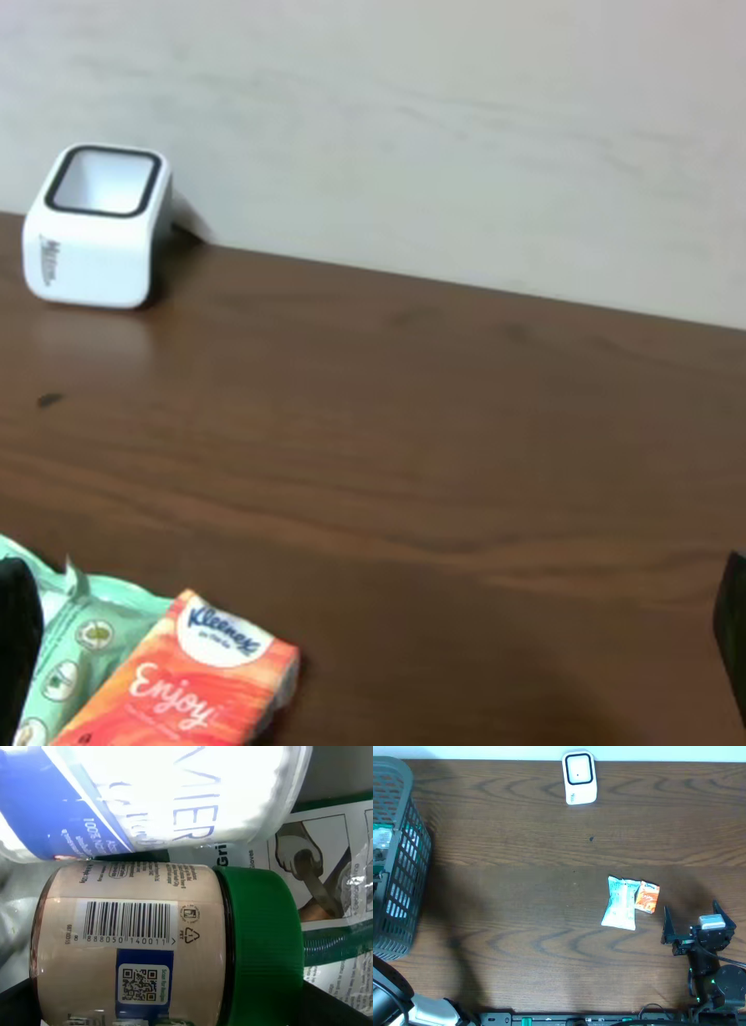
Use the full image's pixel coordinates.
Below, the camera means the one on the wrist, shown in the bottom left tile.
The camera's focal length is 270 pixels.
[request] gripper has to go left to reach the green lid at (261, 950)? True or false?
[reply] false
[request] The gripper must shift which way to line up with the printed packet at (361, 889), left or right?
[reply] right
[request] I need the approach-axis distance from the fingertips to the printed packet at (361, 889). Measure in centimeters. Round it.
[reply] 6 cm
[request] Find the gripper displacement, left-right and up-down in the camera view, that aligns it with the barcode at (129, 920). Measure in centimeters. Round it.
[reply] 1 cm to the left, 3 cm up
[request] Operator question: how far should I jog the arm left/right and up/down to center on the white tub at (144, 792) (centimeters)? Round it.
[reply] 0 cm to the left, 7 cm up
